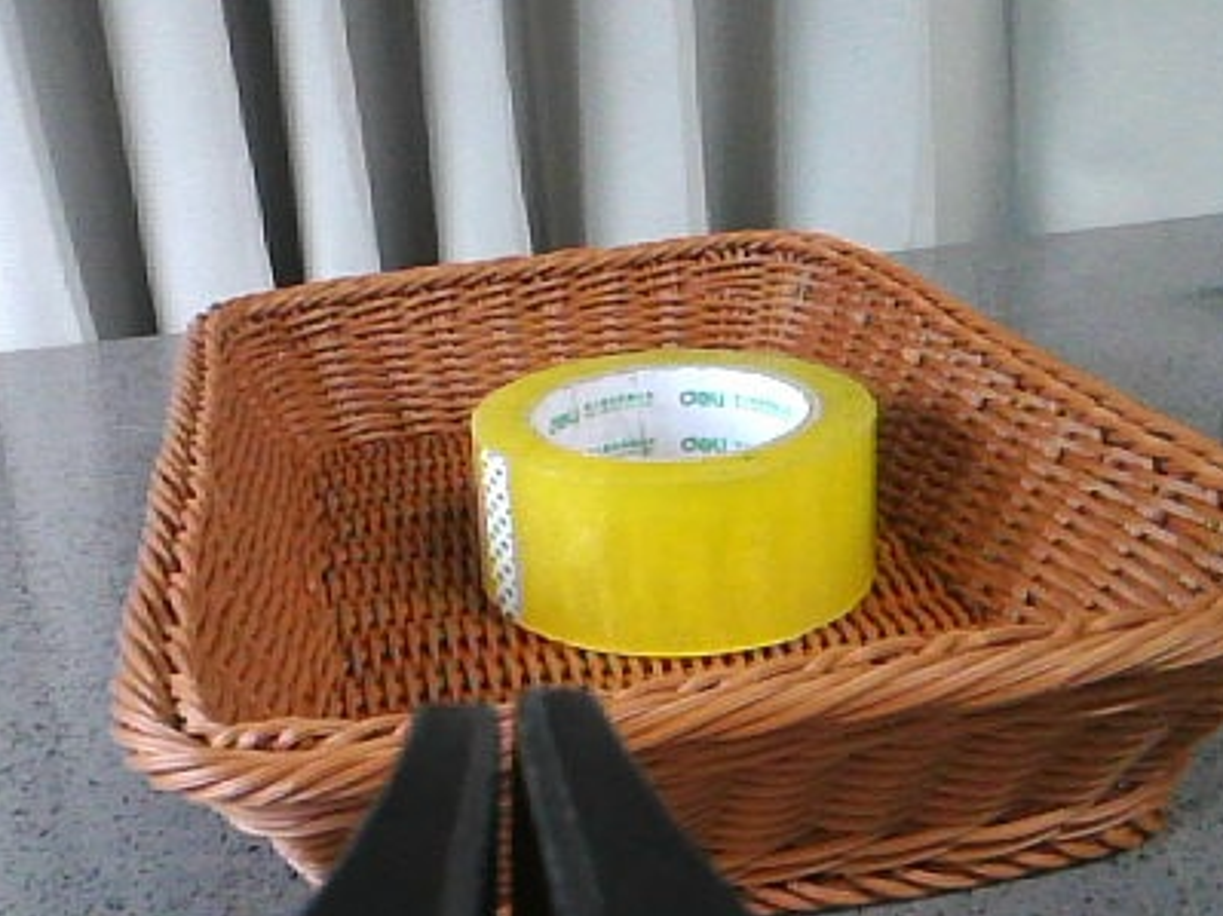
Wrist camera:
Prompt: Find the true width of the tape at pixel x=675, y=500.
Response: About 10.3 centimetres.

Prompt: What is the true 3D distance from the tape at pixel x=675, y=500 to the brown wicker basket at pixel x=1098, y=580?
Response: They're about 10.0 centimetres apart.

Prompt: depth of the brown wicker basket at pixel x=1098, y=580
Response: Approximately 35.4 centimetres.

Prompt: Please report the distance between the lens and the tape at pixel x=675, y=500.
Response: Roughly 36.4 centimetres from the viewpoint.

